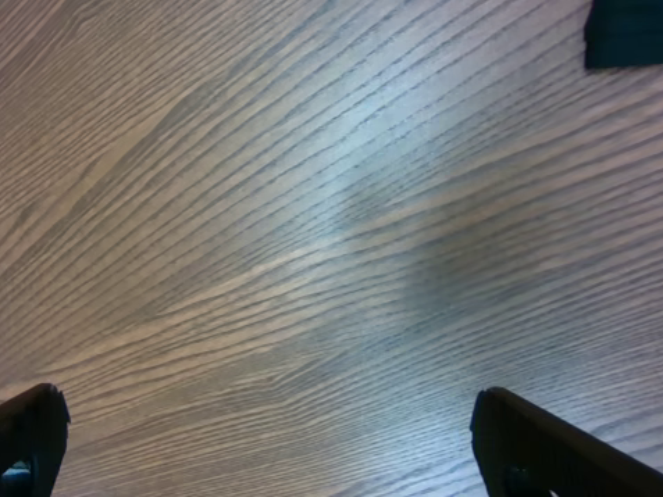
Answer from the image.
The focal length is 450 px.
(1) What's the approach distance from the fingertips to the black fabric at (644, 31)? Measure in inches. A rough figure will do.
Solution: 6
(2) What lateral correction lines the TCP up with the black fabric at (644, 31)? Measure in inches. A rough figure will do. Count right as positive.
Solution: 7
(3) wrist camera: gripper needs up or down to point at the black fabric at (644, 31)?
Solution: up
